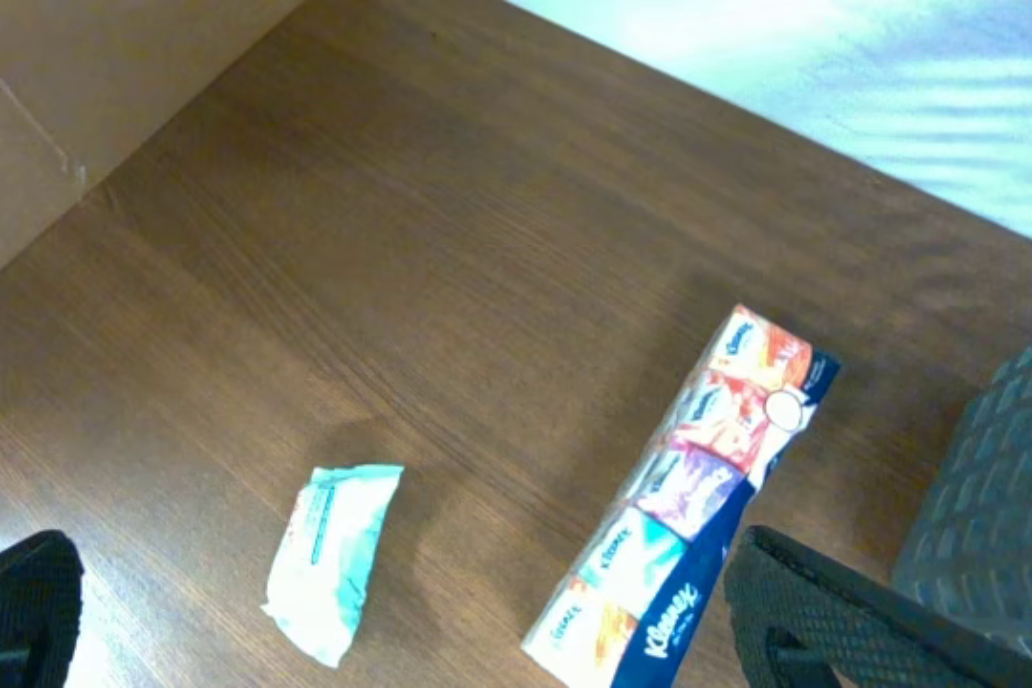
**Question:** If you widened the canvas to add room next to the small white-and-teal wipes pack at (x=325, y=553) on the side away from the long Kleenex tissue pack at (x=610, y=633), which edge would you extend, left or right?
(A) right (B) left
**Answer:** B

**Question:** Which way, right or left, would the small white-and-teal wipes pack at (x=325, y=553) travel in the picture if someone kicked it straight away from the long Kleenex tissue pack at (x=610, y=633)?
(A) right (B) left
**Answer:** B

